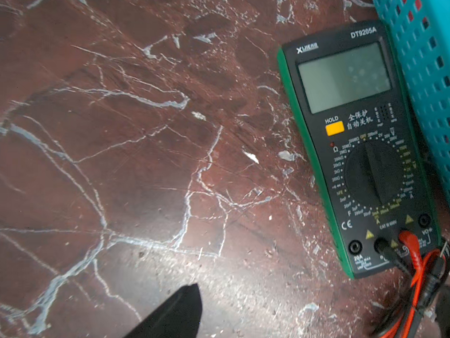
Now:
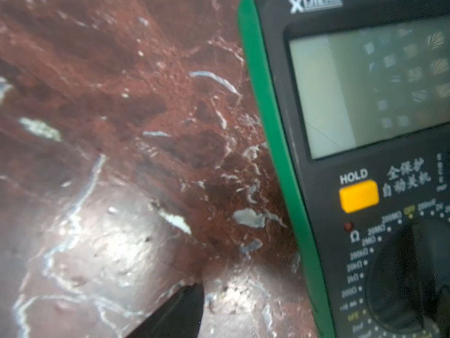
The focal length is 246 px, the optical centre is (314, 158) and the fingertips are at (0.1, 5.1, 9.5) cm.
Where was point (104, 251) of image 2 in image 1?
[220, 171]
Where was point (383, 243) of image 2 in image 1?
[351, 153]
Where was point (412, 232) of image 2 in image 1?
[365, 148]
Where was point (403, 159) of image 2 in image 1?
[356, 111]
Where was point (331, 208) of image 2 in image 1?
[322, 135]
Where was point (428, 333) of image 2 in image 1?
[386, 208]
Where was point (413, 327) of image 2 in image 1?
[375, 202]
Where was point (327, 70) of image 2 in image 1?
[315, 75]
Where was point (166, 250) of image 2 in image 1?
[247, 171]
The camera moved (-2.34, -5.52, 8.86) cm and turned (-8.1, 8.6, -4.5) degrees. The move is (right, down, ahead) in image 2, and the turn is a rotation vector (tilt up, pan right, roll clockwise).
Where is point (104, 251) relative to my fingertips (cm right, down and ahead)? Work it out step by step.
Match in image 1: (220, 171)
Lens distortion: small
Without the rotation = (220, 171) rotated by (8.1, -8.6, 4.5) degrees = (175, 126)
Shift in y = 126 - 251 = -125 px
Pixels from centre = 126 - 158 = -32 px
Depth = (focal length * move down - pixels from centre * move ahead) / shift = (246 * (-5.52) - (-32) * 8.86) / (-125) = (-1357.92 - (-283.52)) / (-125) = -1074.4 / (-125) = 8.6 cm
Right of the camera ≈ -7.4 cm
Down from the camera ≈ 3.1 cm
From the fingertips = (right, down, depth) - fingertips = (-7.4, 3.1, 8.6) - (0.1, 5.1, 9.5) = (-7.5, -2.0, -0.9) cm
Is that point where the fingertips would close? no
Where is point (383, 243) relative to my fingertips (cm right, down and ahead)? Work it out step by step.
Match in image 1: (351, 153)
Lens distortion: small
Without the rotation = (351, 153) rotated by (8.1, -8.6, 4.5) degrees = (316, 120)
Shift in y = 120 - 243 = -123 px
Pixels from centre = 120 - 158 = -38 px
Depth = (focal length * move down - pixels from centre * move ahead) / shift = (246 * (-5.52) - (-38) * 8.86) / (-123) = (-1357.92 - (-336.68)) / (-123) = -1021.24 / (-123) = 8.3 cm
Right of the camera ≈ 2.3 cm
Down from the camera ≈ 2.7 cm
From the fingertips = (right, down, depth) - fingertips = (2.3, 2.7, 8.3) - (0.1, 5.1, 9.5) = (2.2, -2.4, -1.2) cm
Is that point where the fingertips would close? no
